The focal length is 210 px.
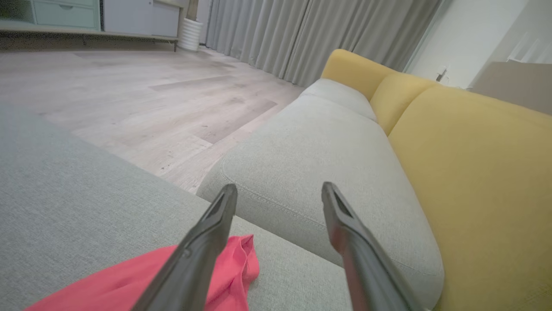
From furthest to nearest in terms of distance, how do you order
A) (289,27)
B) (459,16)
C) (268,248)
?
1. (289,27)
2. (459,16)
3. (268,248)

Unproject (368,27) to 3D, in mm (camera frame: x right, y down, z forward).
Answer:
(1223, -1934, 2773)

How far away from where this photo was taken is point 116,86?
133.1cm

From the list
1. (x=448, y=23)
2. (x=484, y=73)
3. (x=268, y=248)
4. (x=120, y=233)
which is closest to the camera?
(x=120, y=233)

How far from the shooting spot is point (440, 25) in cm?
216.6

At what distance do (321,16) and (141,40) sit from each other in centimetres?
233.8

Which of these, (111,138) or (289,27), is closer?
(111,138)

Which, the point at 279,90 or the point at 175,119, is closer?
the point at 175,119

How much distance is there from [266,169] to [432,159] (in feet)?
2.008

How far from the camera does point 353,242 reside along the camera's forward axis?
0.243 feet

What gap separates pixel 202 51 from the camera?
3096 millimetres

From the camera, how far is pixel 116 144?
2.963 feet

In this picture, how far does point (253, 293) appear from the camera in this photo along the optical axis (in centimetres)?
21.7

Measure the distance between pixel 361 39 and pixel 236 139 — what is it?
2.667m

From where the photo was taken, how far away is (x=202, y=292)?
0.065m

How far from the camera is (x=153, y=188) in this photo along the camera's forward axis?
307 mm

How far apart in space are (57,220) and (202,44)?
4072 millimetres

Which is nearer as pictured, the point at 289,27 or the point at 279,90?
the point at 279,90

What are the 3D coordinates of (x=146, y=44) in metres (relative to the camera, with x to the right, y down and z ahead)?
(-1.494, -1.472, 2.386)

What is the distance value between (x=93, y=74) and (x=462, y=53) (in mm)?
2575

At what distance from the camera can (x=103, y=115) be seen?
1.043 m

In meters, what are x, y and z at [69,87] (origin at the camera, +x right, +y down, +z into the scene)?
(-1.171, -0.485, 1.150)

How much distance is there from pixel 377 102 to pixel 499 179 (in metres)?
1.580
